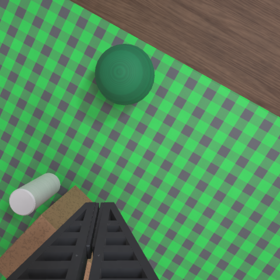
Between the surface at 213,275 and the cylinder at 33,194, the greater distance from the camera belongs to the surface at 213,275.
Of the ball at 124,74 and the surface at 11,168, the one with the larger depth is the surface at 11,168.
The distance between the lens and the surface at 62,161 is 305 millimeters.
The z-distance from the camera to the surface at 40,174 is 310 millimeters.
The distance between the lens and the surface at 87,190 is 306 millimeters.
